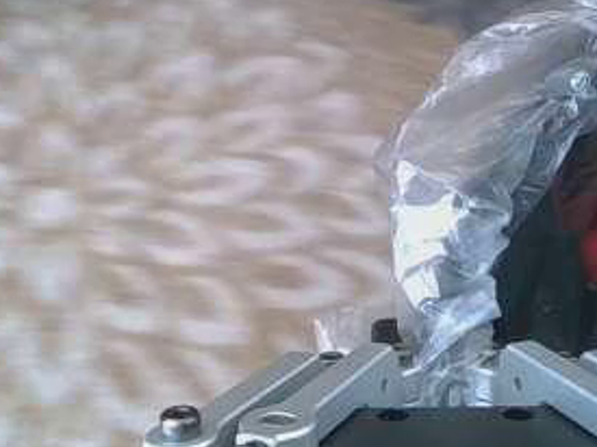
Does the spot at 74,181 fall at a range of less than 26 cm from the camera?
nope
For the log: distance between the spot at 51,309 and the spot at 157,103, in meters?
0.164 m
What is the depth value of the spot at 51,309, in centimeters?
Depth: 53.5 cm.
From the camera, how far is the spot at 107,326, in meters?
It's 0.529 m away.
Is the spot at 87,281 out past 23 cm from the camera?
yep
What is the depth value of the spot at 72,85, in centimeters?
Its depth is about 62.3 cm.
